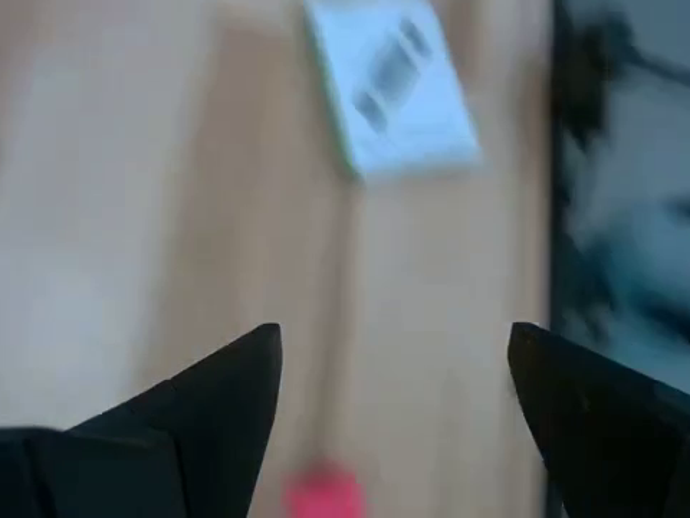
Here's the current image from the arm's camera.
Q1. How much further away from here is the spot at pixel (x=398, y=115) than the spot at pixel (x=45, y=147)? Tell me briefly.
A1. 39 millimeters farther.

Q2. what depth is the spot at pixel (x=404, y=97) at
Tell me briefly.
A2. Maybe 291 millimeters.

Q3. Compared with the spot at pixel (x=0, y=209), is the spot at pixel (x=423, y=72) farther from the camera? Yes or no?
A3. Yes

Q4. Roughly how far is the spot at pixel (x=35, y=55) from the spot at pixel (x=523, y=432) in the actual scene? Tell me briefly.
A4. Estimated: 353 millimeters.

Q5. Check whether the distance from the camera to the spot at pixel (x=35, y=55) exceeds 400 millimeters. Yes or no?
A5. No

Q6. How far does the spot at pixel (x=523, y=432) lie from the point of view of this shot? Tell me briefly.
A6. Roughly 279 millimeters from the viewpoint.

